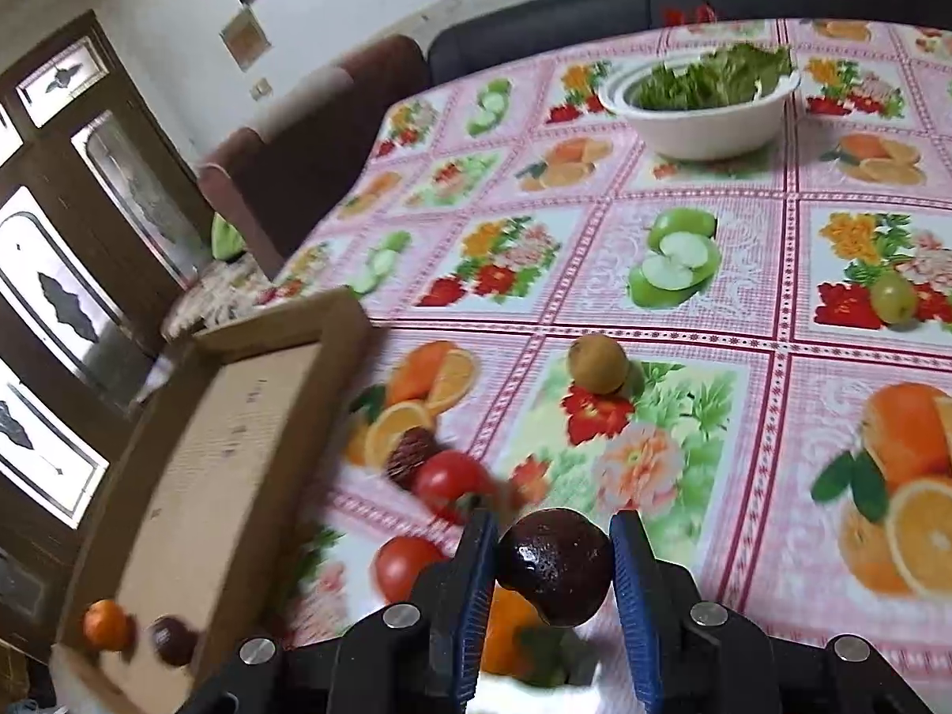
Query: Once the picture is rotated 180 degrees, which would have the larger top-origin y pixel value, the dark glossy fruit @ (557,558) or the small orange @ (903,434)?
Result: The small orange
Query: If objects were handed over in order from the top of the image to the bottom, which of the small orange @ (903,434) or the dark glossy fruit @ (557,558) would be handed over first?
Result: The small orange
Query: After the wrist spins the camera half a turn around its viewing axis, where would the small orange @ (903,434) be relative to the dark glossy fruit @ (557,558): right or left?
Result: Left
